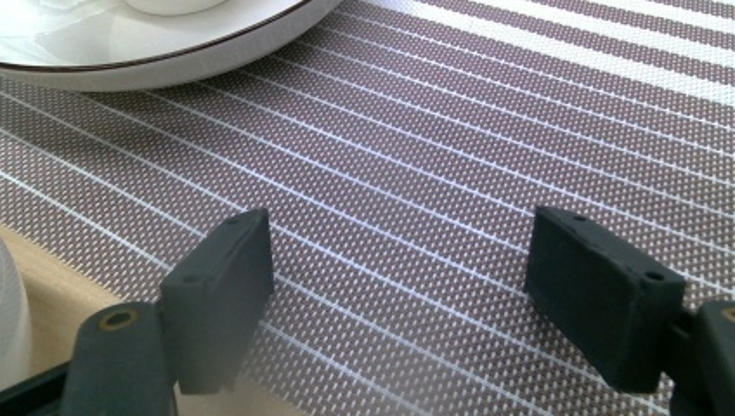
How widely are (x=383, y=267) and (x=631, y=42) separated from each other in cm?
14.3

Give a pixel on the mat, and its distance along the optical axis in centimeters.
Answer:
[486,113], 13.6 centimeters

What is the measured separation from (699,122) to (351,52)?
130 mm

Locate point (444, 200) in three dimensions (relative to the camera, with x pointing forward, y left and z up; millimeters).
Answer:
(118, -24, 2)

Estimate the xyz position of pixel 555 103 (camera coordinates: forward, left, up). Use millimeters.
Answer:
(137, -69, 38)

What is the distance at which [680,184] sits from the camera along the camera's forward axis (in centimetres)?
11.9

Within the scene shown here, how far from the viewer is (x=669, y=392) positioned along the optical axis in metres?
0.078

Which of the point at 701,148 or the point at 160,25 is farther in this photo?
the point at 160,25

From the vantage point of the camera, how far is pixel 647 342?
0.062m

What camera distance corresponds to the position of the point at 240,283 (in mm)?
72

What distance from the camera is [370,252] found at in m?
0.109

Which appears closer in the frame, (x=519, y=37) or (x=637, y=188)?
(x=637, y=188)

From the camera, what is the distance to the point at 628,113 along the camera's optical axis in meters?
0.135

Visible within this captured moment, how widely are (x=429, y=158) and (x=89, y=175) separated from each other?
11.4cm

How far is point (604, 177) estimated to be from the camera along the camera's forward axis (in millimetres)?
121

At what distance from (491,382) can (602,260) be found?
4.3 cm

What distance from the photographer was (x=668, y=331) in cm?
6.1

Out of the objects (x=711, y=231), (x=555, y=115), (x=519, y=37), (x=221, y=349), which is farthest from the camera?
(x=519, y=37)
